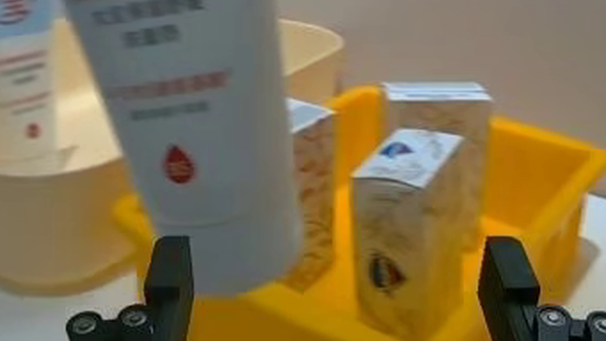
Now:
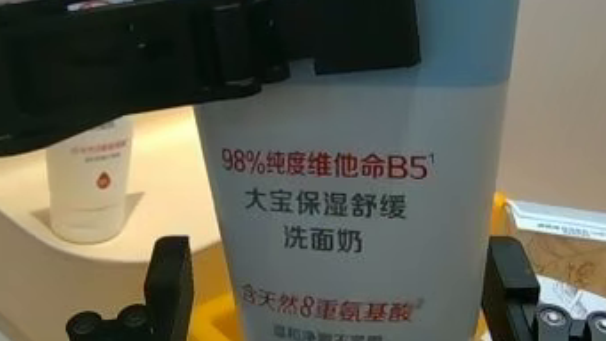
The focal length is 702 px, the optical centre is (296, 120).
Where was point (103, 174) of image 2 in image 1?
[31, 125]
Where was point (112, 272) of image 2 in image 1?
[43, 185]
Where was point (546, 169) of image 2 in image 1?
[432, 68]
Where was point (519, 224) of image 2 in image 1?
[392, 98]
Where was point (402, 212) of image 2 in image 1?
[201, 4]
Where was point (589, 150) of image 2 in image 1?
[463, 43]
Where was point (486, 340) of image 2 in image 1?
[355, 175]
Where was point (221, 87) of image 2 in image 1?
out of view
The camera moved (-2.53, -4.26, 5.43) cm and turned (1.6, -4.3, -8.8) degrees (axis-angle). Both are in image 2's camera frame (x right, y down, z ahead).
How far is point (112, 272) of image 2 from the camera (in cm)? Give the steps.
Match in image 1: (43, 185)
Lens distortion: small
With the camera's turn undone = (43, 185) rotated by (-1.6, 4.3, 8.8) degrees = (92, 168)
Shift in y = 168 - 272 = -104 px
Pixels from centre = 168 - 120 = 48 px
Depth = (focal length * move down - pixels from centre * move ahead) / shift = (702 * (-4.26) - 48 * 5.43) / (-104) = (-2990.52 - 260.64) / (-104) = -3251.16 / (-104) = 31.3 cm
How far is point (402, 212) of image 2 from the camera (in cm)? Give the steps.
Match in image 1: (201, 4)
Lens distortion: small
With the camera's turn undone = (201, 4) rotated by (-1.6, 4.3, 8.8) degrees = (271, 16)
Shift in y = 16 - 212 = -196 px
Pixels from centre = 16 - 120 = -104 px
Depth = (focal length * move down - pixels from centre * move ahead) / shift = (702 * (-4.26) - (-104) * 5.43) / (-196) = (-2990.52 - (-564.72)) / (-196) = -2425.8 / (-196) = 12.4 cm
